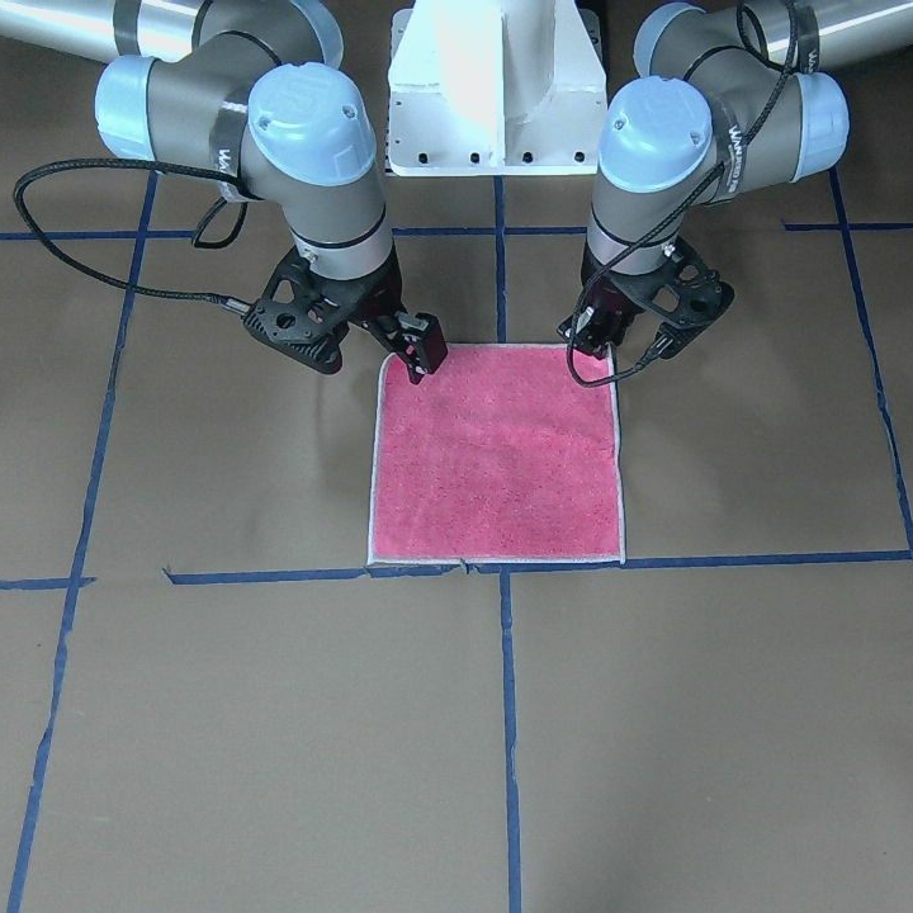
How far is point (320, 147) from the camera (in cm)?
56.9
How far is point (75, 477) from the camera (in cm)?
85.1
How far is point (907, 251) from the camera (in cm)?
101.1
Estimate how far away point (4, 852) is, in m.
0.72
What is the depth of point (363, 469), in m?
0.87
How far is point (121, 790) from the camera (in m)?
0.74
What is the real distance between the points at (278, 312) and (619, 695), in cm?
43.7
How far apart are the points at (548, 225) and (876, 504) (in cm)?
47.2
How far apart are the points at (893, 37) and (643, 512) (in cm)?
48.0
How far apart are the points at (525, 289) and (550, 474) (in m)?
0.22
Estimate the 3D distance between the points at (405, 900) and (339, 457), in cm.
40.6
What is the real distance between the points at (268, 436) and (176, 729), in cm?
28.6
